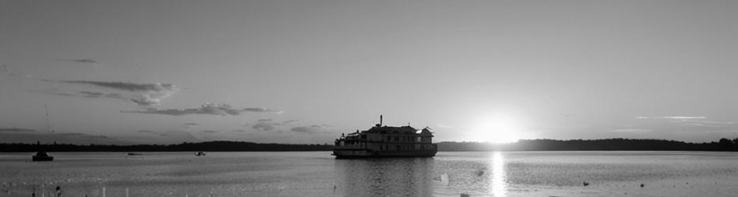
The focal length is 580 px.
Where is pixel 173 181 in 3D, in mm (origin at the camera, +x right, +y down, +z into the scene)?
(-23236, 9885, 69062)

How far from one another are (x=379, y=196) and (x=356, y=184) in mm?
12963

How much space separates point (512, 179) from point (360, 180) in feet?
62.4

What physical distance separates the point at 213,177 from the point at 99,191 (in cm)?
2381

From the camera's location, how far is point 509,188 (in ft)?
182

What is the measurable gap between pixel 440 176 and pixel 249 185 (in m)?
25.1

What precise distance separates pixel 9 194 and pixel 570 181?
55668 mm

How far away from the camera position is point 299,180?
68.0 metres

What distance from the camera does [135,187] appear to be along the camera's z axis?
59188mm

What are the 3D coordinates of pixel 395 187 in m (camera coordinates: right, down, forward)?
(2.64, 8.74, 57.28)

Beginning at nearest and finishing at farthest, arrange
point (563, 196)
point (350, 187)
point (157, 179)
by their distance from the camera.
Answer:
point (563, 196) < point (350, 187) < point (157, 179)

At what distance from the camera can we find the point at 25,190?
178 ft

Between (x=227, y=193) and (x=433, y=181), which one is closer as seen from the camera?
(x=227, y=193)

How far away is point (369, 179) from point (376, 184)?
884 centimetres

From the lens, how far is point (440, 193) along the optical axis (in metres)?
49.8

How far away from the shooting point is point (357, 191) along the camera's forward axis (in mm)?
52875

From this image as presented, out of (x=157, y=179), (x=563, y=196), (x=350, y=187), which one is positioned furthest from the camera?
(x=157, y=179)

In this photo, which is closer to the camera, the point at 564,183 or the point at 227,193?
the point at 227,193

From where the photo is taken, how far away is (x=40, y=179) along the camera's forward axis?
73.6 metres

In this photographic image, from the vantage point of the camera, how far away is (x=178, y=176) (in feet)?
261

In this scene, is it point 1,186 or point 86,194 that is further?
point 1,186

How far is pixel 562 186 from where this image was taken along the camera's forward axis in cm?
5828

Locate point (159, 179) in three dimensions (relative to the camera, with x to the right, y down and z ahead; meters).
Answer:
(-26.87, 10.39, 74.75)
